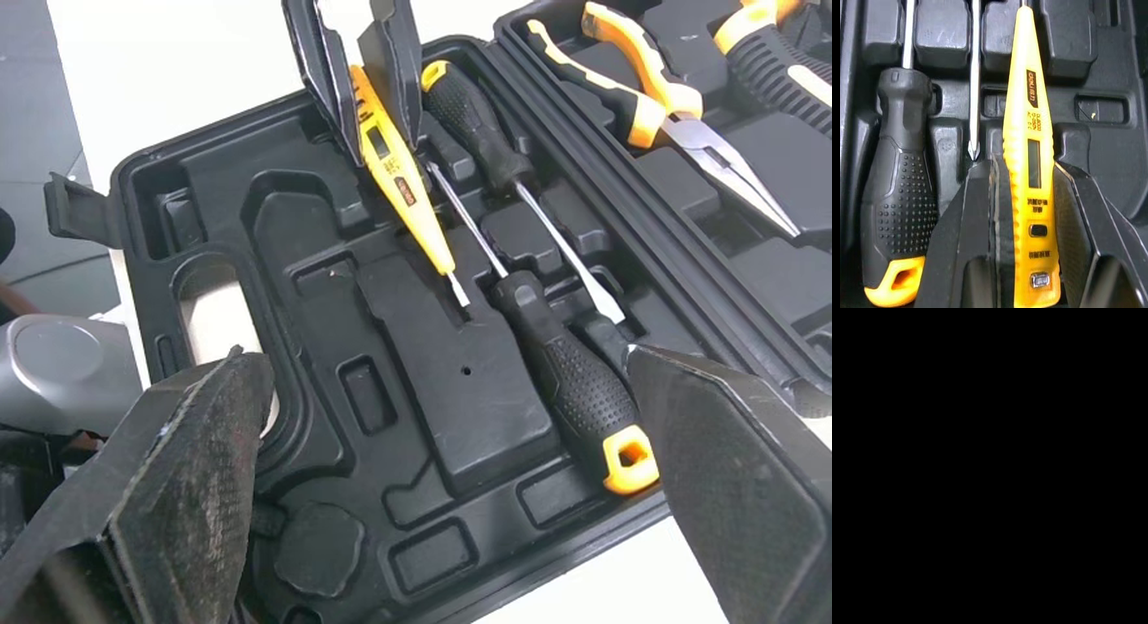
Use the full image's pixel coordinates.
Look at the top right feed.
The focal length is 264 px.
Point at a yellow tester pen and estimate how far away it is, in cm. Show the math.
Position in the image: (1030, 168)
Edges: (1003, 157), (1053, 154)
Size in pixels = sqrt((1053 - 1003)^2 + (157 - 154)^2) = 50 px
Actual size: about 1.7 cm
Distance = focal length * actual size / size in pixels = 264 * 1.7 / 50 = 9.0 cm
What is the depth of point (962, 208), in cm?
6.7
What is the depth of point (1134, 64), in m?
0.12
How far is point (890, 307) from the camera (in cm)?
8.6
